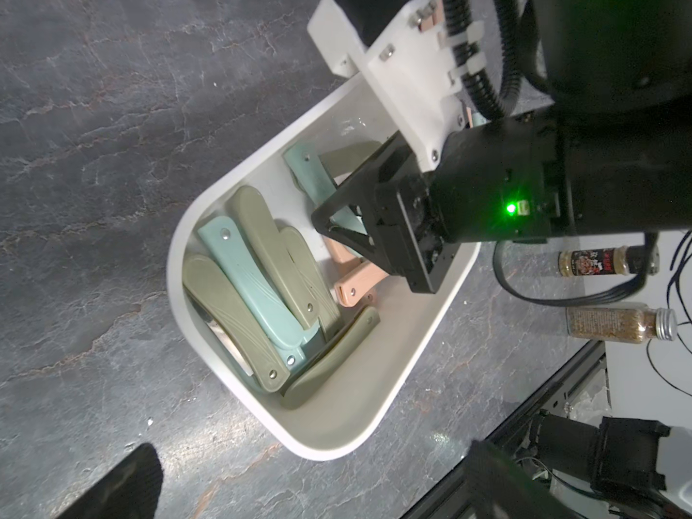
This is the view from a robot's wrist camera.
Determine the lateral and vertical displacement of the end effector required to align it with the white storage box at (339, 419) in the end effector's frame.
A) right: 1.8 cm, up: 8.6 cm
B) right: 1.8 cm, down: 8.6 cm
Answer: B
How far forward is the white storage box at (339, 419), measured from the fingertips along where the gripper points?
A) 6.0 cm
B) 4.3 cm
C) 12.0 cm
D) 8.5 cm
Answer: D
